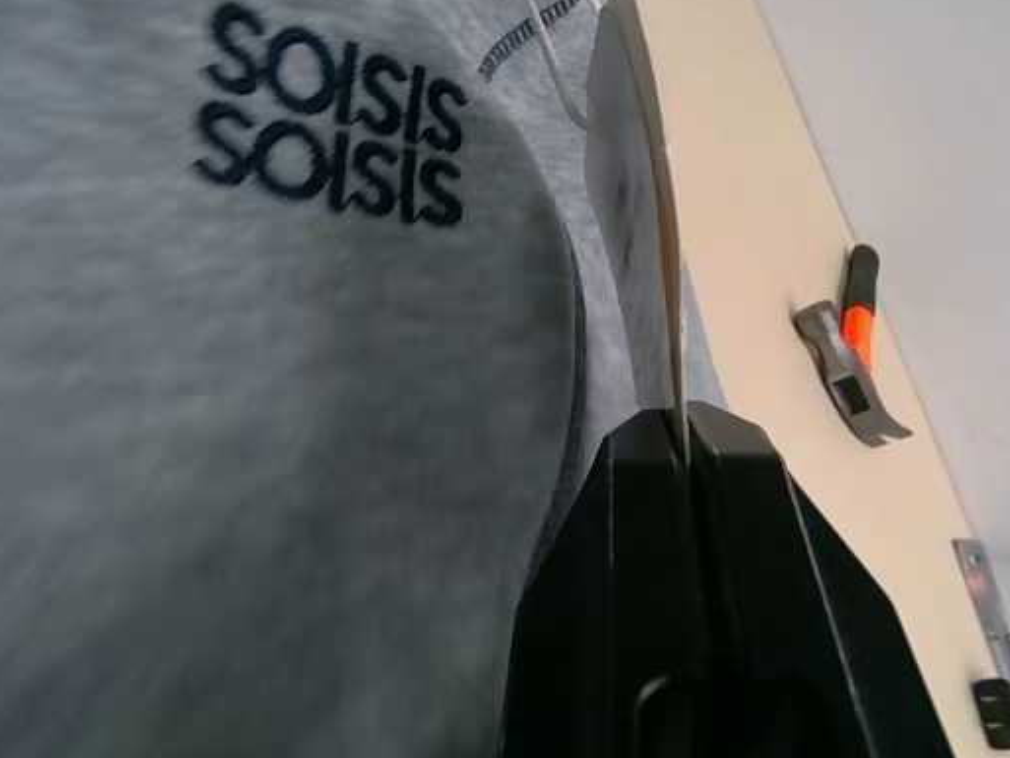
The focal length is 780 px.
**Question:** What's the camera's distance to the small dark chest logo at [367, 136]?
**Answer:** ~13 cm

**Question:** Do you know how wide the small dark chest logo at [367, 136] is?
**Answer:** ~4 cm

